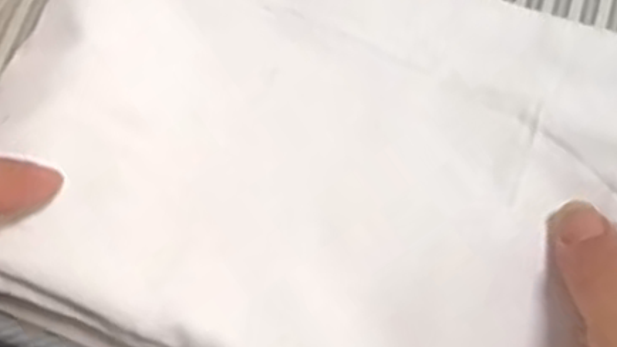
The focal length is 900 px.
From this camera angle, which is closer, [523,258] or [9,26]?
[523,258]

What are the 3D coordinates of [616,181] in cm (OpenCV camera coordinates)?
(12.1, 0.3, 35.9)

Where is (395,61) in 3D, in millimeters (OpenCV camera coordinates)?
(37, -48, 386)

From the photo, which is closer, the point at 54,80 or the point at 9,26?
the point at 54,80

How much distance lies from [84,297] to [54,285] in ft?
0.040

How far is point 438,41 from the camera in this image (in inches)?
15.31

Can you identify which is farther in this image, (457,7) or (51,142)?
(457,7)

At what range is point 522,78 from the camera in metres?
0.382

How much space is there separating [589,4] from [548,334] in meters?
0.160

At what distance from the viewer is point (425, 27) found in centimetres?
39.0

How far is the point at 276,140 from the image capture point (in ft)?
1.211

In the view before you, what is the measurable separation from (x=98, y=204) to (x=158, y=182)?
24mm

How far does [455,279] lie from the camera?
35.4 centimetres

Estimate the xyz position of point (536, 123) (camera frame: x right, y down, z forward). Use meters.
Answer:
(0.094, -0.021, 0.375)

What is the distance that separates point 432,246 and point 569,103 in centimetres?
8.4

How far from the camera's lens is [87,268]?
0.337 meters

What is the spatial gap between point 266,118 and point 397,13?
0.246 ft

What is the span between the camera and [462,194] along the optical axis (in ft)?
1.207

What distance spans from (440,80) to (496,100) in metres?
0.025

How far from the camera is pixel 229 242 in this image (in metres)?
0.349

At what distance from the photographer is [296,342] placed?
0.336 m
